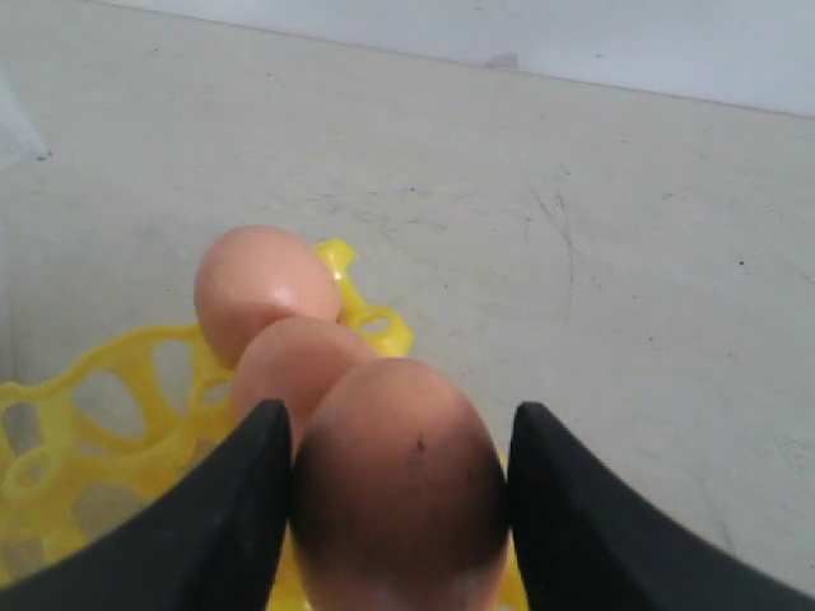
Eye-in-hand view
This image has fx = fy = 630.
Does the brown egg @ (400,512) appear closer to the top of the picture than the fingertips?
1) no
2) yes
1
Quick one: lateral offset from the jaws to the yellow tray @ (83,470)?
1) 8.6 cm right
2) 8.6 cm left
2
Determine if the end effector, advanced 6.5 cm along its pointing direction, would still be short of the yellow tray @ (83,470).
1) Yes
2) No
2
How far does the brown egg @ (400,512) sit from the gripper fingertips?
2.5 cm
